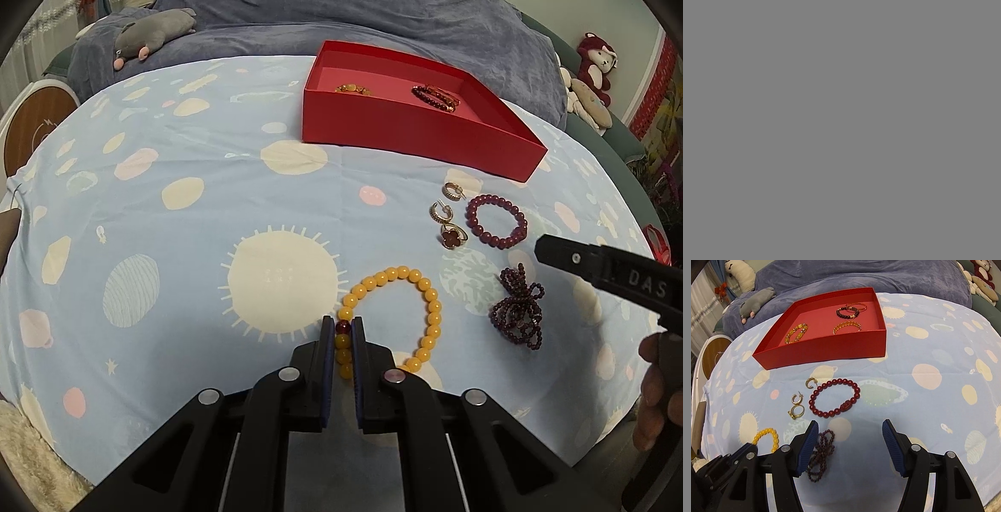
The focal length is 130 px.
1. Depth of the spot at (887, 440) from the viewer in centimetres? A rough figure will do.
10
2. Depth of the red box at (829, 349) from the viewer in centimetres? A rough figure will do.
18
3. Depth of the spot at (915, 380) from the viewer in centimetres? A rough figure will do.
16
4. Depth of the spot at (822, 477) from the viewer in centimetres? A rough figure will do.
12
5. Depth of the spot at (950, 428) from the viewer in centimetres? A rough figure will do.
11
